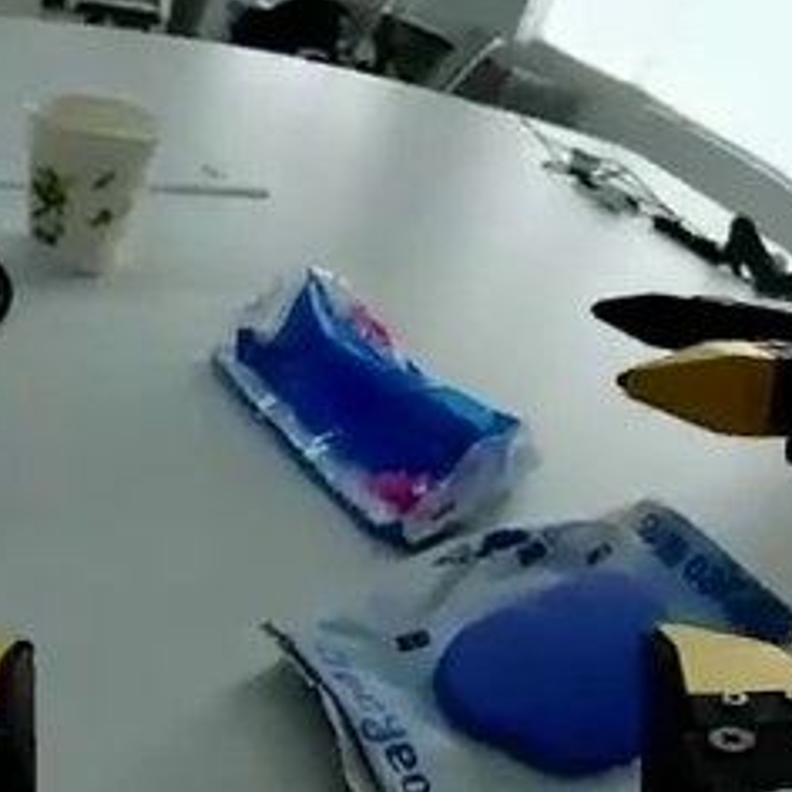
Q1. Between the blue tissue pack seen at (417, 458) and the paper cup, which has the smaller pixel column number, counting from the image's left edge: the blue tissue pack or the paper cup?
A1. the paper cup

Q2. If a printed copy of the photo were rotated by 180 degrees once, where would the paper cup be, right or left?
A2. right

